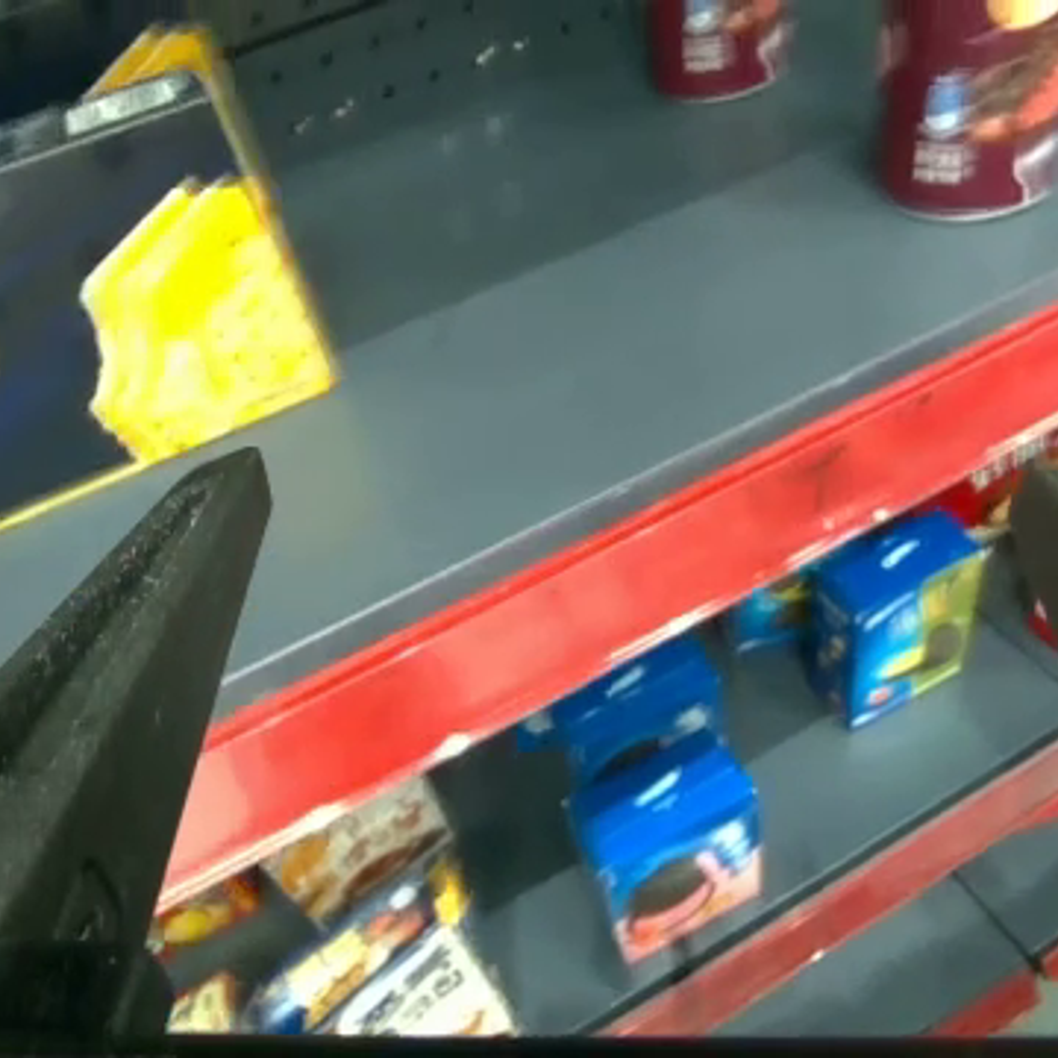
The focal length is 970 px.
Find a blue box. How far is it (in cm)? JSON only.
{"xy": [900, 586], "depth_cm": 59.5}
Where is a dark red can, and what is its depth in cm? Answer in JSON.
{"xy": [985, 60], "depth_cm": 31.3}
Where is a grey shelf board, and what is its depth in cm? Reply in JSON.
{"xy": [580, 248], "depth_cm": 37.9}
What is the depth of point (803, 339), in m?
0.321
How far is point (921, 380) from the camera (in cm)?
30.7
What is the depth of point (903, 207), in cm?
36.5
